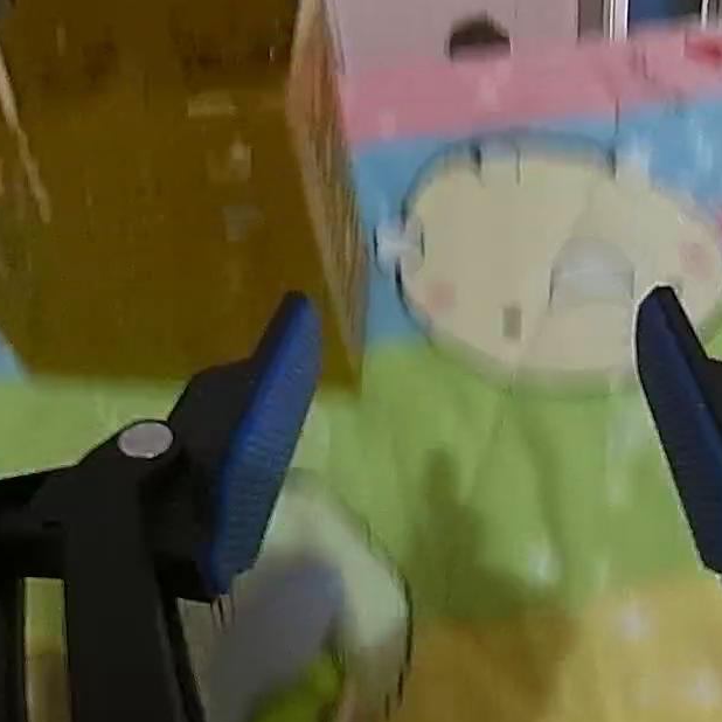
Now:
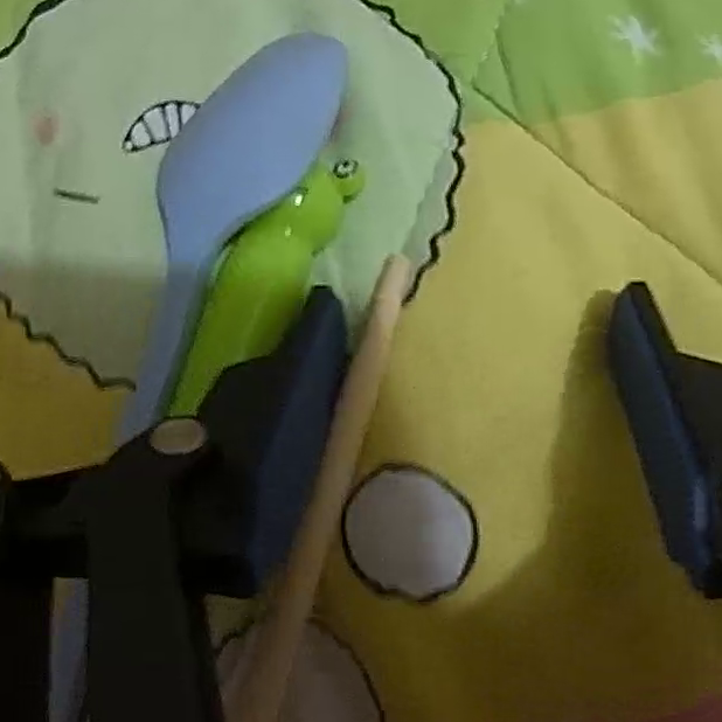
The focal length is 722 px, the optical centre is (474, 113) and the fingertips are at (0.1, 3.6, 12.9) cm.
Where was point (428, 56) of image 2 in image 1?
[392, 573]
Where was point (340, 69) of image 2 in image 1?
[333, 584]
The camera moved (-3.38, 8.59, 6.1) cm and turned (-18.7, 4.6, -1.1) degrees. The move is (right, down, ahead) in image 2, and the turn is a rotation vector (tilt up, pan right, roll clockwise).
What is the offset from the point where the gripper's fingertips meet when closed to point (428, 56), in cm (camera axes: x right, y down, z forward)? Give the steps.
Match in image 1: (392, 573)
Lens distortion: too large to triangulate
Depth ≈ 15.8 cm
Right of the camera = (x − centre x) × depth ÷ focal length = (428 − 474) × 15.8 ÷ 722 = -1.0 cm
Down from the camera = (y − centre y) × depth ÷ focal length = (56 − 113) × 15.8 ÷ 722 = -1.2 cm
From the fingertips = (right, down, depth) − fingertips = (-1.0, -1.2, 15.8) − (0.1, 3.6, 12.9) = (-1.1, -4.8, 2.9) cm
Would the fingertips close on that exact spot? no
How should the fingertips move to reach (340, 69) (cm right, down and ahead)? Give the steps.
Match in image 1: (333, 584)
Lens distortion: too large to triangulate
Depth ≈ 14.6 cm
Right of the camera = (x − centre x) × depth ÷ focal length = (340 − 474) × 14.6 ÷ 722 = -2.7 cm
Down from the camera = (y − centre y) × depth ÷ focal length = (69 − 113) × 14.6 ÷ 722 = -0.9 cm
From the fingertips = (right, down, depth) − fingertips = (-2.7, -0.9, 14.6) − (0.1, 3.6, 12.9) = (-2.8, -4.5, 1.7) cm
Would the fingertips close on that exact spot? no
